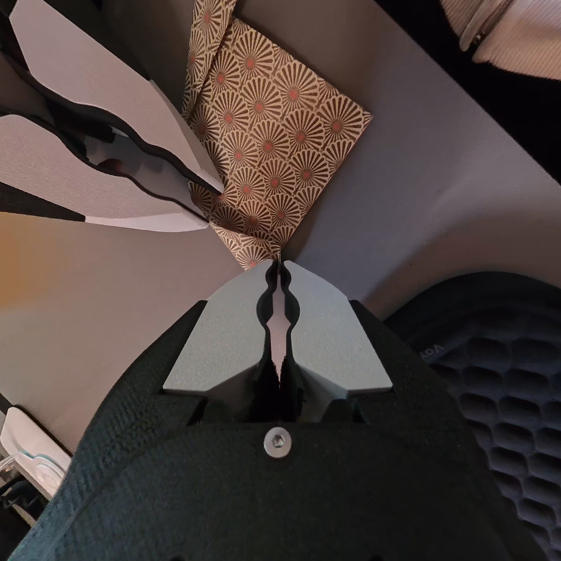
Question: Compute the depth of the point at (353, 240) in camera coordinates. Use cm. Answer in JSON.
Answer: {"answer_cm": 13.0}

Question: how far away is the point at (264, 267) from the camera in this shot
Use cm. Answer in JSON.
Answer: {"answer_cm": 11.6}

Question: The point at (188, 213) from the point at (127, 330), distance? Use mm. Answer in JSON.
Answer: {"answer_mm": 149}

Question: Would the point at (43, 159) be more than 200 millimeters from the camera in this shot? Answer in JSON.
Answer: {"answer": false}

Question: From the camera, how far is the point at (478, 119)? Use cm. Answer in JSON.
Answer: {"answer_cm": 9.9}

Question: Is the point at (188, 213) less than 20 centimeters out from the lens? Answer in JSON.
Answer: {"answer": true}

